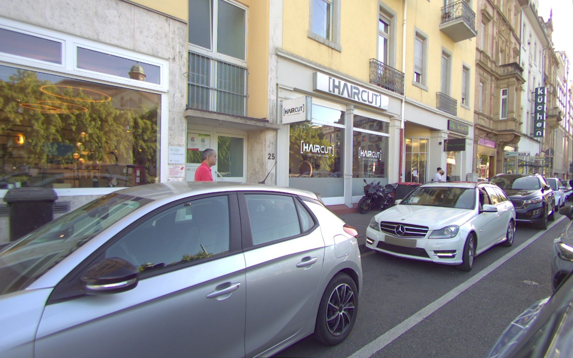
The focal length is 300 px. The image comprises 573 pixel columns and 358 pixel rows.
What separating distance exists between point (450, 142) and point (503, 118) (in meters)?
9.34

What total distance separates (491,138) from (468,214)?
62.2 feet

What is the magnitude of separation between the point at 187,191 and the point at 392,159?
11.4 meters

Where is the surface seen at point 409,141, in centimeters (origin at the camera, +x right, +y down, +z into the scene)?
(818, -214, 1911)

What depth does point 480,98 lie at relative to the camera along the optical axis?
18600 millimetres

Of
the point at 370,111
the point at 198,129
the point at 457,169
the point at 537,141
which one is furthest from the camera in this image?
the point at 537,141

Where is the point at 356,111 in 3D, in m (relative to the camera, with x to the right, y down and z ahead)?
(2.63, -2.19, 10.56)

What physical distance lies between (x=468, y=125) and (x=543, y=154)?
70.5 feet

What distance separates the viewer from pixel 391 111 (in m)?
11.7

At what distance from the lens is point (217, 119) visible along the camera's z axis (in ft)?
22.2

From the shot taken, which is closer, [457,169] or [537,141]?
[457,169]

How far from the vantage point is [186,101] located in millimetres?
6275

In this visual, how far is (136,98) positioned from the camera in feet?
26.3

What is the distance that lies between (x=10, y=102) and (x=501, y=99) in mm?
28034

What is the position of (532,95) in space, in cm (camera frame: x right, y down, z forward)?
(2427, -755, 2879)

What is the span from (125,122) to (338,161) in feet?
22.6

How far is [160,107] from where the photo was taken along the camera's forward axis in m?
6.00

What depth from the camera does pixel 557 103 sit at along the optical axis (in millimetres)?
39665

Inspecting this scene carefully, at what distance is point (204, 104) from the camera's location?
7.43 metres

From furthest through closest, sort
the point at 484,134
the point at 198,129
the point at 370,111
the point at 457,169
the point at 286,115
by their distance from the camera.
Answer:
the point at 484,134 > the point at 457,169 > the point at 370,111 > the point at 286,115 > the point at 198,129

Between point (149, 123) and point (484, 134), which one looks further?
point (484, 134)

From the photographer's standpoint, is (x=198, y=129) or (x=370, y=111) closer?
(x=198, y=129)

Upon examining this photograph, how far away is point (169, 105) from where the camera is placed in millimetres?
6006
